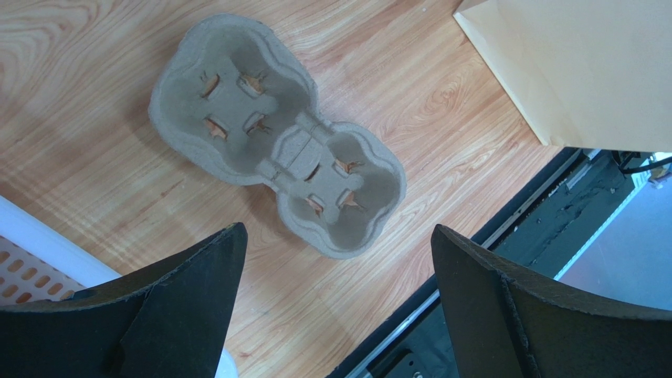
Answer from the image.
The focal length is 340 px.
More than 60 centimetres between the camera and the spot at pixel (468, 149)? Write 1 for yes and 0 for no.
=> 0
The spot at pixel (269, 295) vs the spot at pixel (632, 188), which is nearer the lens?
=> The spot at pixel (269, 295)
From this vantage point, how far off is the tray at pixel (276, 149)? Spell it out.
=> Twenty-six centimetres
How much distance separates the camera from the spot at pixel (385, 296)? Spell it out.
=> Thirty-eight centimetres
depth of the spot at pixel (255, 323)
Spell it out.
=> Thirty-two centimetres
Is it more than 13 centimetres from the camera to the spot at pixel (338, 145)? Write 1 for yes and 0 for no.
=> 1
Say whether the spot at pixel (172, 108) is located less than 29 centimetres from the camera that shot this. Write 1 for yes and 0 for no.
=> 1
